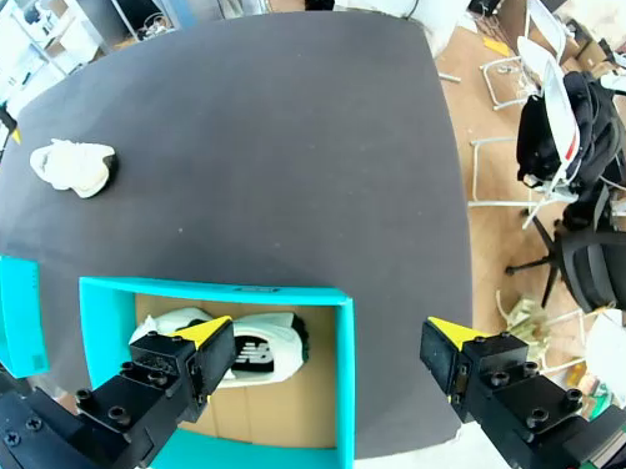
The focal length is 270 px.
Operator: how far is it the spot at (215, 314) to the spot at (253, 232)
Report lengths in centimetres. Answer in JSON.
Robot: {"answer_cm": 14.6}
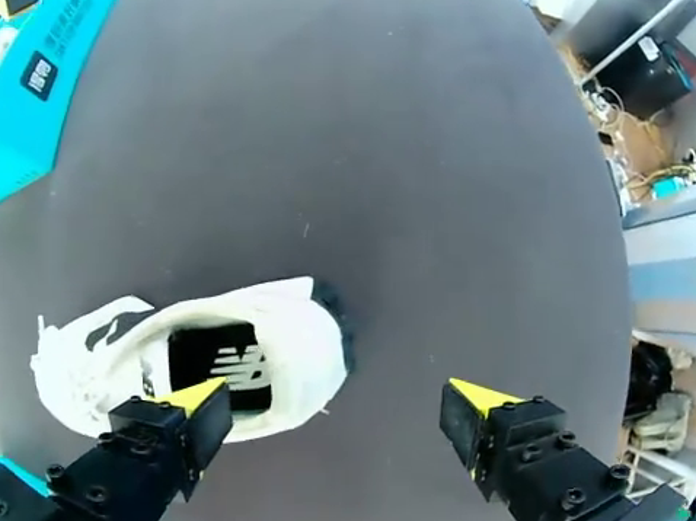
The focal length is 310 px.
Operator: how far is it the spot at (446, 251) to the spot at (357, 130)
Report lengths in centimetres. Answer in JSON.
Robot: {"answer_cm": 12.2}
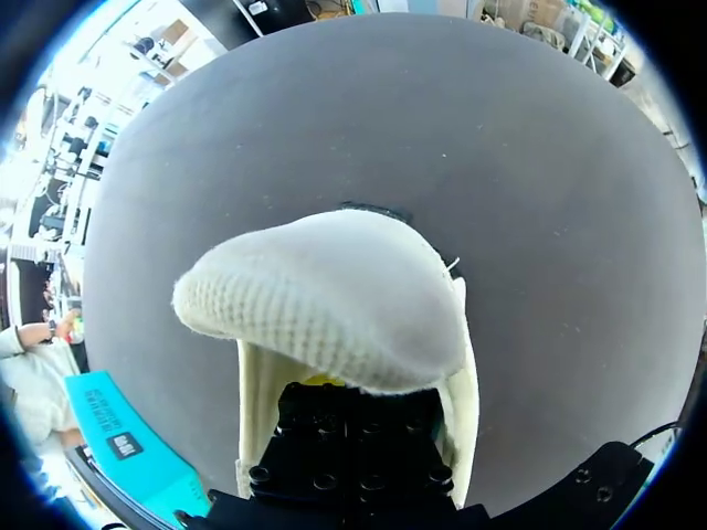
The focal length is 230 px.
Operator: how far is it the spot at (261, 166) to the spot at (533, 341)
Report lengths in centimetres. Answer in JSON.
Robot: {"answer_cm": 23.9}
